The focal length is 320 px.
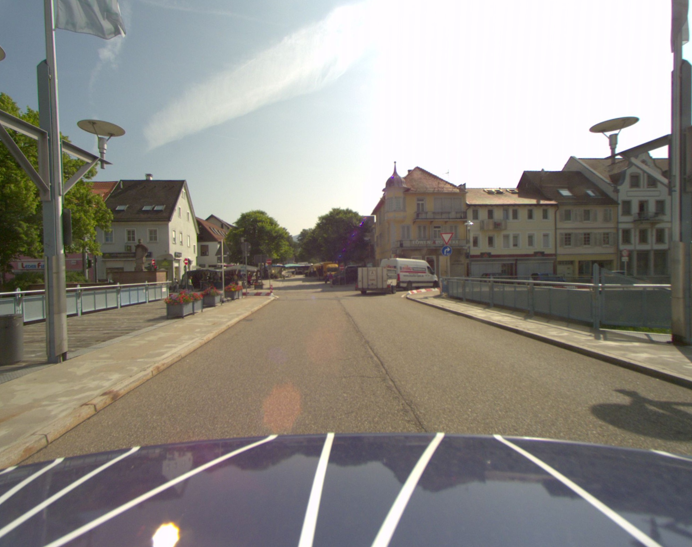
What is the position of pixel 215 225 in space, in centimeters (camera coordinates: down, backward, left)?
(-881, -5799, 2389)

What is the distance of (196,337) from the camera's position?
25.6 ft

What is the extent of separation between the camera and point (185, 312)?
10364mm

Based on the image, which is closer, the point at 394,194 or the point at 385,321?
the point at 385,321

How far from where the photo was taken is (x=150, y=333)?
839cm

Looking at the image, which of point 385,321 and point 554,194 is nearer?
point 385,321

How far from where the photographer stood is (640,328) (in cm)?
711

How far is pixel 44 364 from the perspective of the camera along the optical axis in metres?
5.59

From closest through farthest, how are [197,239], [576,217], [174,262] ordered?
[174,262] → [576,217] → [197,239]

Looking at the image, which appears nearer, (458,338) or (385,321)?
(458,338)

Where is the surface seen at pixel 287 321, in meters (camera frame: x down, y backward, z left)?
(1.60, -10.81, 2.00)

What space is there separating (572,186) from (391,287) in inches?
1391

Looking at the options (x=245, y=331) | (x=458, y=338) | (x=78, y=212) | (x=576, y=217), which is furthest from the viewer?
(x=576, y=217)

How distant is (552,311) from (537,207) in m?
35.5

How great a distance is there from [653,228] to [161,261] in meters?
57.5

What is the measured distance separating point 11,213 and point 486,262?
132 ft

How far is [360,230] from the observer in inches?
1644

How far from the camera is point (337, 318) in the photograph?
11193mm

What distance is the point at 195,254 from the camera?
43.7 m

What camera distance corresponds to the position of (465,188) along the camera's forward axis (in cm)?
3794

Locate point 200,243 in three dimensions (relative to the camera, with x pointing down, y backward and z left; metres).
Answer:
(-4.57, -48.51, 22.34)

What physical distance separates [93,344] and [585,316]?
450 inches

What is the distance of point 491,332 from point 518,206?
35.6 metres
